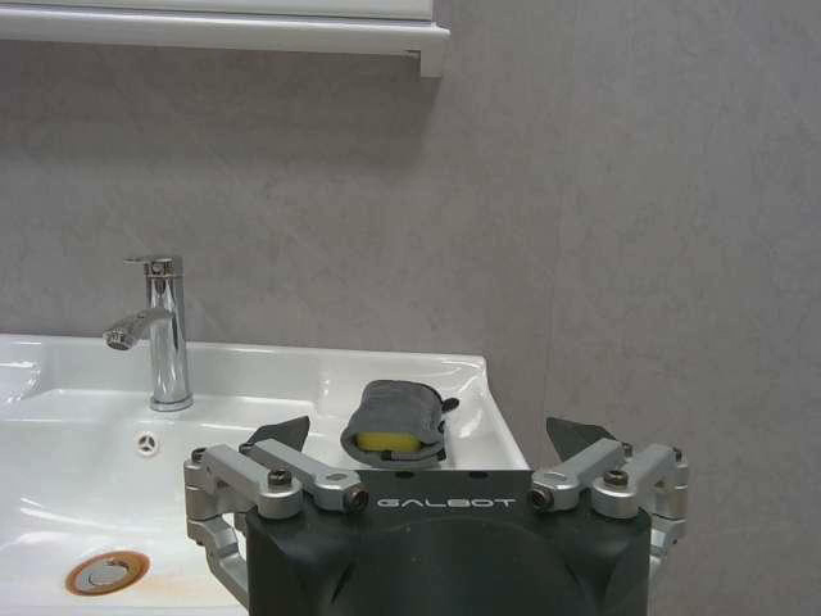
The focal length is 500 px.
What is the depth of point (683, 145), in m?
0.647
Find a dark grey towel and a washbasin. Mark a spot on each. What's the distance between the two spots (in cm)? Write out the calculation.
Dark grey towel: at (403, 407), depth: about 53.3 cm
Washbasin: at (93, 458), depth: about 57.9 cm
Gap in the image plane: about 36.9 cm
Depth gap = 57.9 - 53.3 = 4.6 cm
Total distance = sqrt(gap in the image plane^2 + depth gap^2) = sqrt(36.9^2 + 4.6^2) = 37.2 cm
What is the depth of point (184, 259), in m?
0.683
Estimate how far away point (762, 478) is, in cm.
70.8
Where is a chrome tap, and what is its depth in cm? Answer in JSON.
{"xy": [163, 320], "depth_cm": 59.7}
